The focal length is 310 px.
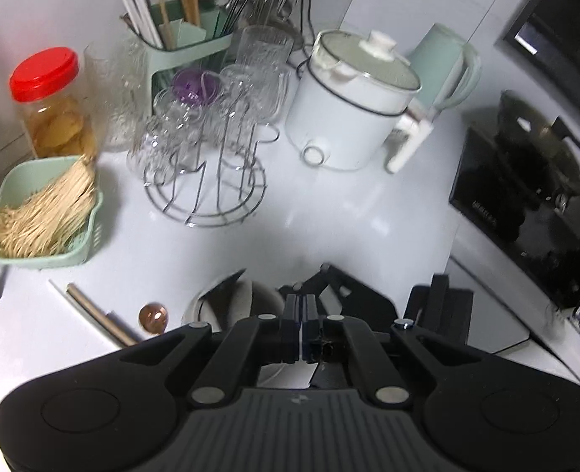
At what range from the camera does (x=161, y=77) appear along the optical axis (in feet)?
1.169

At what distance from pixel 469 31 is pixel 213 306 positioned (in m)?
1.019

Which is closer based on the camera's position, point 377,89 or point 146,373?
point 146,373

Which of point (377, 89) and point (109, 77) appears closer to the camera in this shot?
point (109, 77)

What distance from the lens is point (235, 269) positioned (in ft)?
1.180

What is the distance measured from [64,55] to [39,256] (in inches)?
8.84

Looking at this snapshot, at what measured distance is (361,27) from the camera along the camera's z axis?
876mm

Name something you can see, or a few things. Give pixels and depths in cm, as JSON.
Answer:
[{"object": "white cooker", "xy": [352, 105], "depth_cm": 38.8}, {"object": "metal handle", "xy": [93, 314], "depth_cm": 27.8}, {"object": "red-lidded jar", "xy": [51, 105], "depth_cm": 24.8}, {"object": "copper ball", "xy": [152, 316], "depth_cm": 29.9}, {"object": "wok", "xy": [532, 184], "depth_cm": 54.1}]

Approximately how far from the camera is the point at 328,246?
41.8 cm

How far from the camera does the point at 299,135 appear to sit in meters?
0.473

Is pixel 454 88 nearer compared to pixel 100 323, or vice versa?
pixel 100 323

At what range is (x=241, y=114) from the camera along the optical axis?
0.385m

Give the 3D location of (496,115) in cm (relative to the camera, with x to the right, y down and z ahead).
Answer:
(67.2, -39.2, 80.7)

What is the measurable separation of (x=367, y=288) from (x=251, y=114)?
279 mm

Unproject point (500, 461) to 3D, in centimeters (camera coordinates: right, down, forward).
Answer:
(3.6, 3.9, 3.4)

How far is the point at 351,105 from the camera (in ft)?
1.273

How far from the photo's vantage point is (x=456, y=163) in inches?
26.19

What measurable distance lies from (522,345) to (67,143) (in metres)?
0.903
